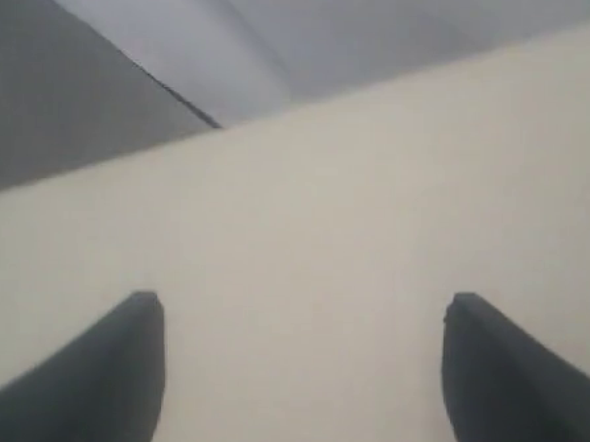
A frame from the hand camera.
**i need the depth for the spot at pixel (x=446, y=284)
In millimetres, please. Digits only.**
309

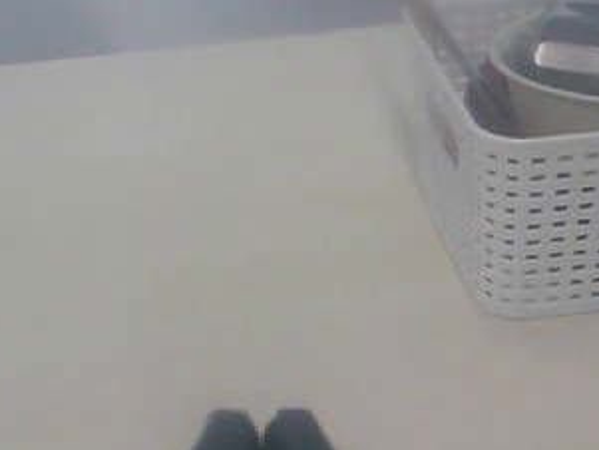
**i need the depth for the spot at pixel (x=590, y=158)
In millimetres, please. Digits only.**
380

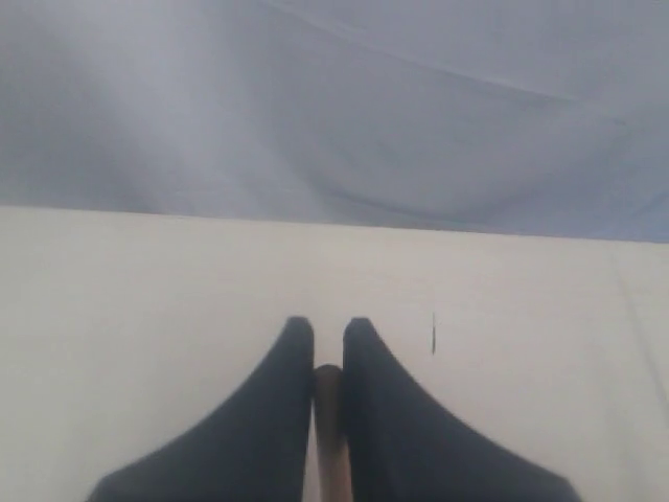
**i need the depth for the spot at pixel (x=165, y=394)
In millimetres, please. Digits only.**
263

